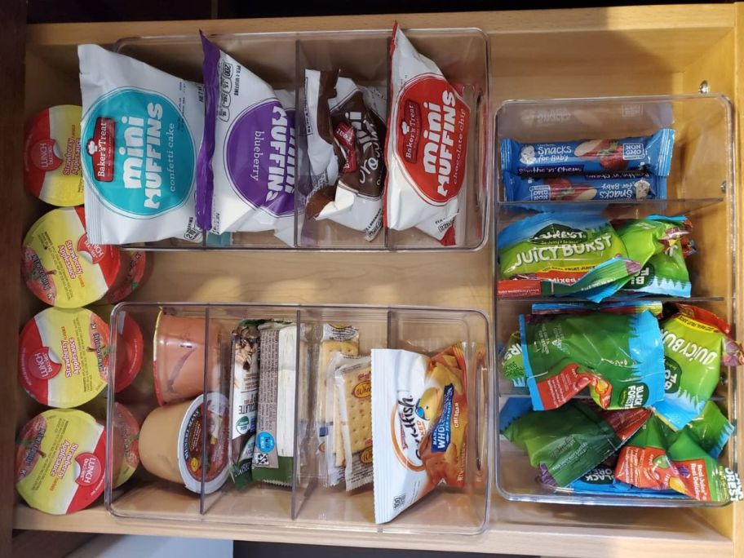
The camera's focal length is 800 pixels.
Q: Give your best guess for how wide the yellow foil cup lid located at (60,461) is. [centimetres] A rough figure will do. Spell it out.
A: eight centimetres
Q: Please report the distance between the lens and the yellow foil cup lid located at (60,461). [centimetres] A rough figure will do. Spell it out.
A: sixty-three centimetres
Q: Work out how far the yellow foil cup lid located at (60,461) is from the clear plastic organizer bin located at (684,196). [centimetres] A rough figure will do. Spell it out.
A: fifty-four centimetres
Q: Grasp planning: width of the clear plastic organizer bin located at (684,196) (centimetres)? A rough figure will do. Spell it out.
A: nineteen centimetres
